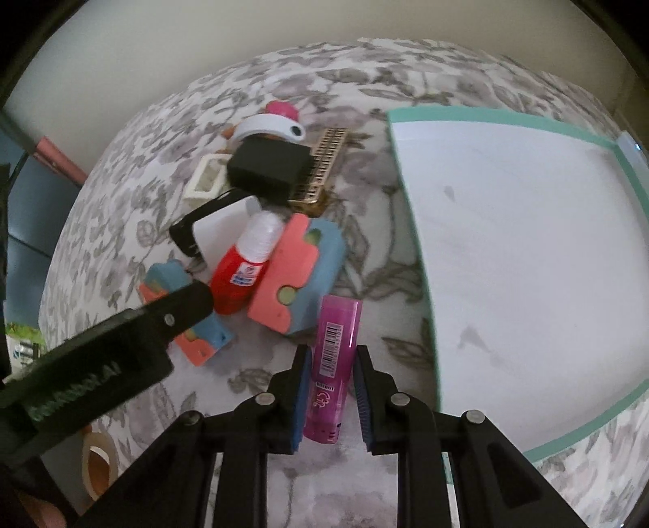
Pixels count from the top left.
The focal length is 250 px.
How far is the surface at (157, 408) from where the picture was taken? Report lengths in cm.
15.3 centimeters
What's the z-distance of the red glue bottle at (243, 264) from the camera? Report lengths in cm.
12.6 centimeters
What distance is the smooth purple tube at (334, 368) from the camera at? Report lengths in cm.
11.0 centimeters
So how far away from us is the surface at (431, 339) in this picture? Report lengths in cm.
12.8 centimeters
